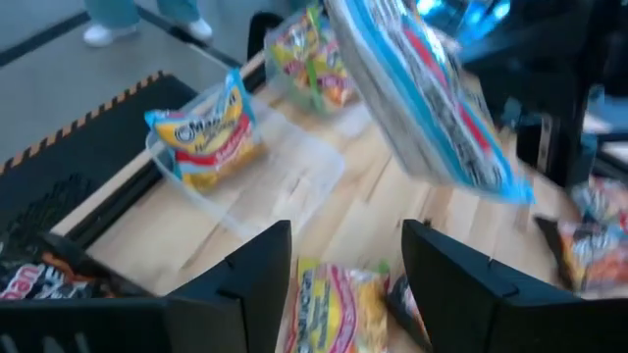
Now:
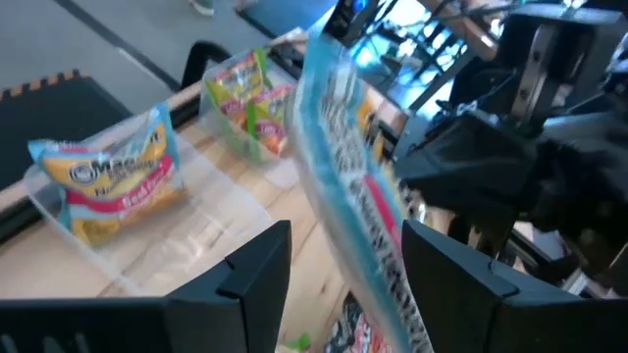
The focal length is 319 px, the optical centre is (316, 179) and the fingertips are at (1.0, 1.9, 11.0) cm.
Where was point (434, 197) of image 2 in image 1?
[490, 84]
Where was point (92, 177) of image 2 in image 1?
[191, 136]
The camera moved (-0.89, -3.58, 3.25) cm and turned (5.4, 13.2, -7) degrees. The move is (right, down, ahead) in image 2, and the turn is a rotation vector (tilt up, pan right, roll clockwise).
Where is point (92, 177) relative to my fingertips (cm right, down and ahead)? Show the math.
Match in image 1: (191, 136)
Lens distortion: small
Without the rotation = (191, 136) rotated by (-5.4, -13.2, 7) degrees = (104, 141)
Parallax in y = 141 - 177 = -36 px
Pixels from centre = 141 - 179 = -38 px
Depth = (focal length * move down - pixels from centre * move ahead) / parallax = (319 * (-3.58) - (-38) * 3.25) / (-36) = (-1142.02 - (-123.5)) / (-36) = -1018.52 / (-36) = 28.3 cm
Right of the camera ~ -20.1 cm
Down from the camera ~ -0.1 cm
From the fingertips = (right, down, depth) - fingertips = (-20.1, -0.1, 28.3) - (1.0, 1.9, 11.0) = (-21.1, -2.0, 17.3) cm
Between the fingers? no
